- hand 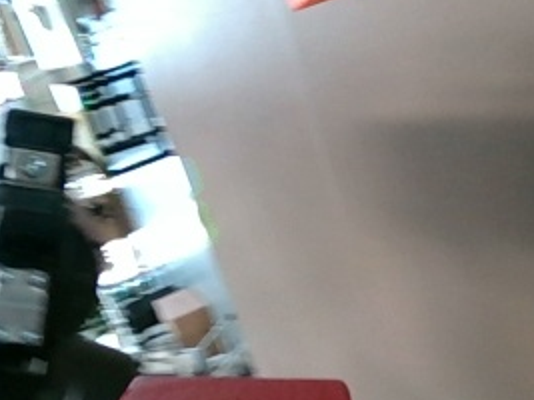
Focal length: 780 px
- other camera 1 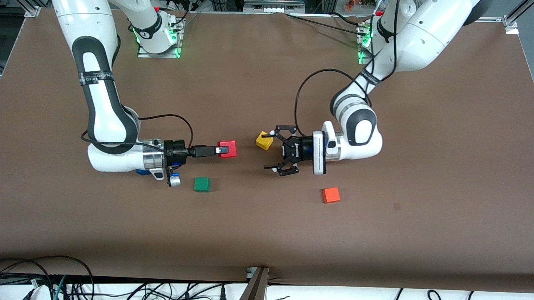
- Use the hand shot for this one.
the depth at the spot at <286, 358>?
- Roughly 118.7 centimetres from the viewpoint.
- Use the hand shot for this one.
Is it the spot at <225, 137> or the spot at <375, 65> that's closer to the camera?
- The spot at <375, 65>.
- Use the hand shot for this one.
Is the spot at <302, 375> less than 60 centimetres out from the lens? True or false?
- false
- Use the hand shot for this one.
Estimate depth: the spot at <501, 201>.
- Around 47.1 centimetres.
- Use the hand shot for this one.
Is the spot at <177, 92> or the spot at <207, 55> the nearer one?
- That would be the spot at <207, 55>.
